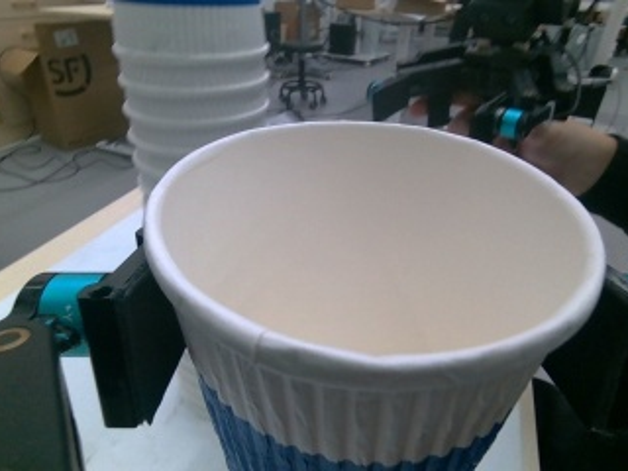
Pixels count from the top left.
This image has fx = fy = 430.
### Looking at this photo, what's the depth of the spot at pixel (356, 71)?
Approx. 431.5 cm

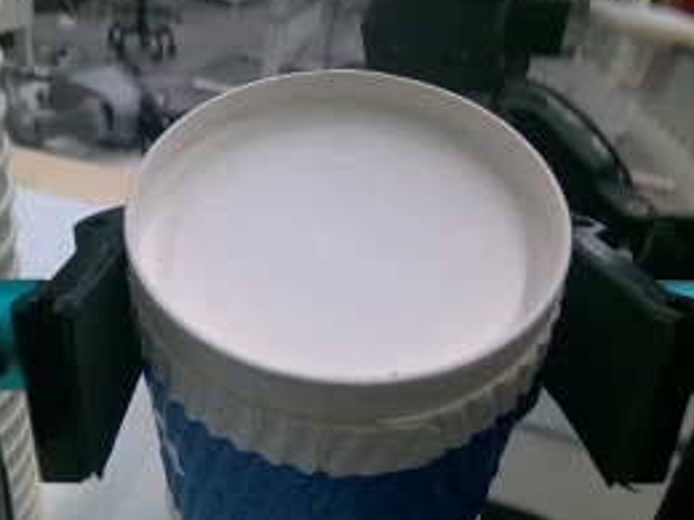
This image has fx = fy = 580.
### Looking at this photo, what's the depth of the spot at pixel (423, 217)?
Approx. 8.2 cm

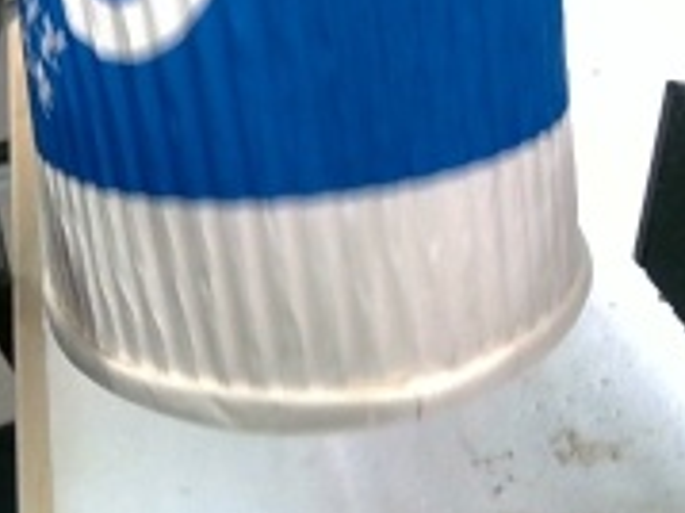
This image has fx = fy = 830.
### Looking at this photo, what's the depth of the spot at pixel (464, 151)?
Approx. 8.7 cm

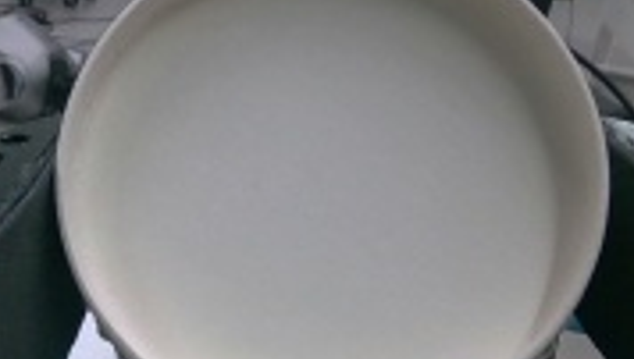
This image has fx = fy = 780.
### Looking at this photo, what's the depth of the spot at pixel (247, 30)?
Approx. 9.2 cm

